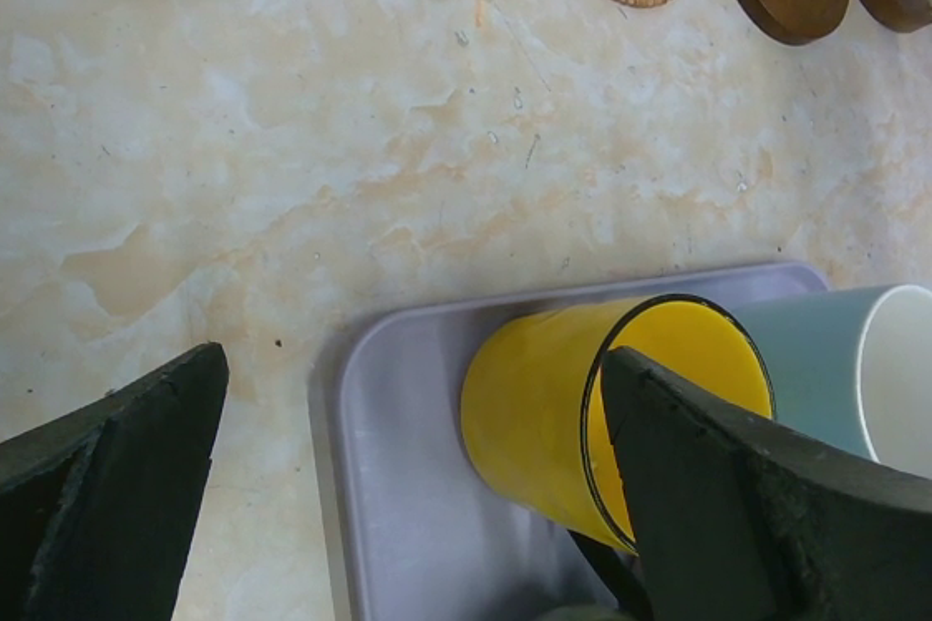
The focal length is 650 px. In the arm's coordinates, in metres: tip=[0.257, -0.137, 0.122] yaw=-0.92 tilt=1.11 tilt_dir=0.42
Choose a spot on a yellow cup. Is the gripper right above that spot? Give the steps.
Yellow cup: pixel (531, 407)
Where the gripper would land: (299, 378)
Gap right in the image: about 0.066 m
Gap up in the image: about -0.011 m
Image right, in the arm's axes = (cos(yaw), sin(yaw)) = (cos(-0.92), sin(-0.92)) = (0.606, -0.796)
Image up, in the arm's axes = (-sin(yaw), cos(yaw)) = (0.796, 0.606)
Move = gap right * image right + gap up * image up = 0.066 * (0.606, -0.796) + (-0.011) * (0.796, 0.606) = (0.031, -0.059) m
Goal = tip + move = (0.257, -0.137) + (0.031, -0.059) = (0.288, -0.196) m
Length of the move = sqrt(0.031^2 + (-0.059)^2) = 0.067 m
Lined up (within 0.02 m)? 0.067 >= 0.02, so no
